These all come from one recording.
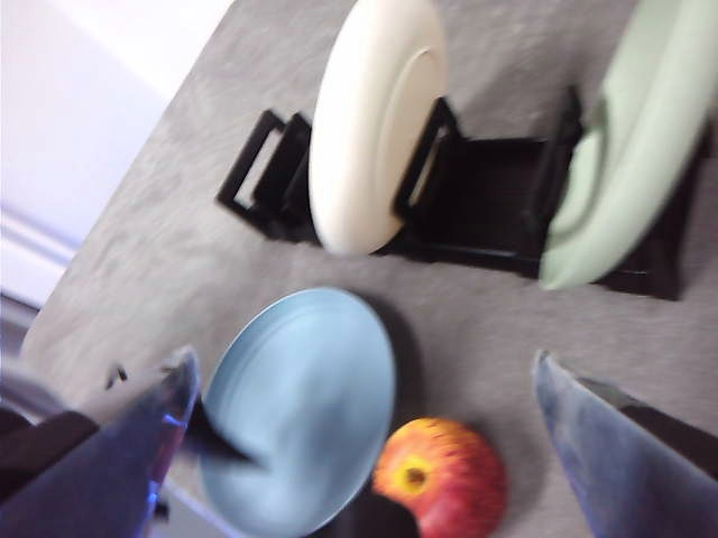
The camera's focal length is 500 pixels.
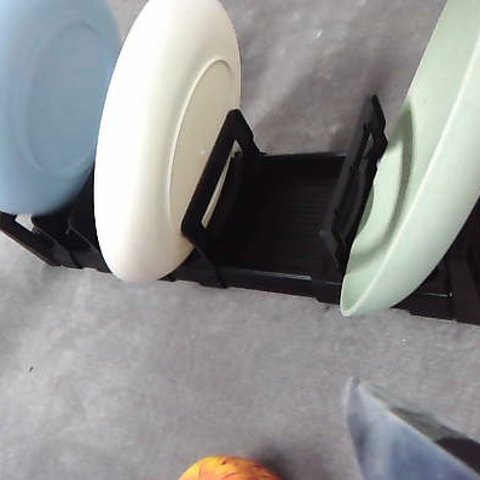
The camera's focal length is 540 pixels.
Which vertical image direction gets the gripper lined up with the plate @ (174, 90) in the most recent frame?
up
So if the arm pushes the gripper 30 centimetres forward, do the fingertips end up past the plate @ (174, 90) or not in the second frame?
Yes
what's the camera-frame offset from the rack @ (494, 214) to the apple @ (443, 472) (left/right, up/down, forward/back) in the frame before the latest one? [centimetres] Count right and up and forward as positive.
-6.0, -15.2, -13.2
